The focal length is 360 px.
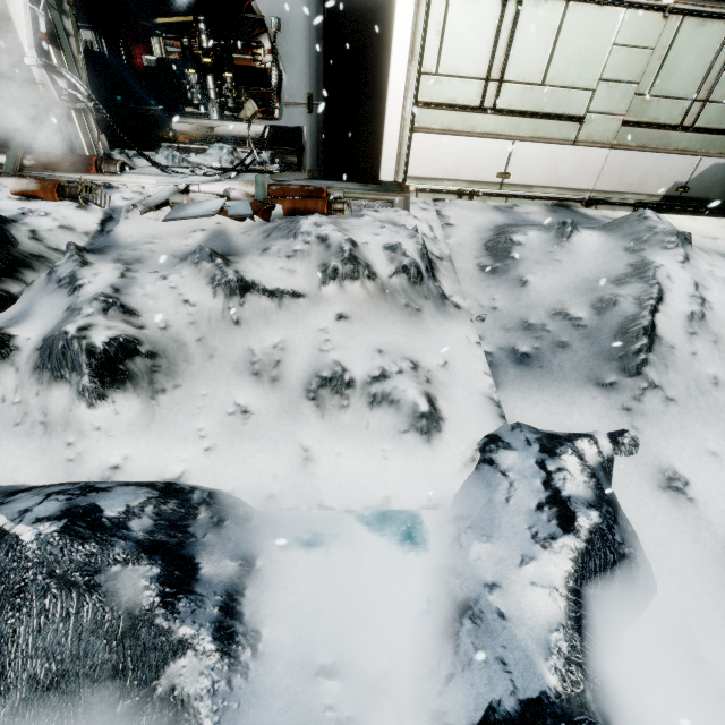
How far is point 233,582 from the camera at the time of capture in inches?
94.7

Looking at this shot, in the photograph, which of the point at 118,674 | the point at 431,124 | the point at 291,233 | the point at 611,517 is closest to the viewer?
the point at 118,674

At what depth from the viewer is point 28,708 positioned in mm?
1918

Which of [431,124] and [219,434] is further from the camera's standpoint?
[431,124]

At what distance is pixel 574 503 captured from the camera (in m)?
2.78

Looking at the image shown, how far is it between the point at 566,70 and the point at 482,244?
10.2 feet

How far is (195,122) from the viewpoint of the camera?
11.4 meters

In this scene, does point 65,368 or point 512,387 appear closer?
point 65,368

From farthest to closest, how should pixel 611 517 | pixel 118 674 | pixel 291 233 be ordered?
pixel 291 233
pixel 611 517
pixel 118 674

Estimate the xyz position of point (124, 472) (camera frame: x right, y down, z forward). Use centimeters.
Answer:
(-197, 91, 299)

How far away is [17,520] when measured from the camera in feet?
7.17

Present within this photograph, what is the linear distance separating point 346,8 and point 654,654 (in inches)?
318

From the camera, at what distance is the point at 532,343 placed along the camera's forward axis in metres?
4.29

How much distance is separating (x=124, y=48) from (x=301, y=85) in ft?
41.2

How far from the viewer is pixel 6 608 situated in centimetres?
195

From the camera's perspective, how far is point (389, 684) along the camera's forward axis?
2.26 metres

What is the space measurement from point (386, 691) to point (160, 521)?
1824 mm

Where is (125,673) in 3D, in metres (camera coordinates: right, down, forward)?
(-1.31, 1.72, 2.01)

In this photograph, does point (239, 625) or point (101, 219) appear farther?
point (101, 219)

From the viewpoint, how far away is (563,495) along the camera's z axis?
287 cm

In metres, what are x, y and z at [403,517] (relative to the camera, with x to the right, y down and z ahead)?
(0.36, 1.35, 3.16)

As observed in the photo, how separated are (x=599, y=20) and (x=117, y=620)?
892 cm

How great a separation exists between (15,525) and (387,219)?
5386mm
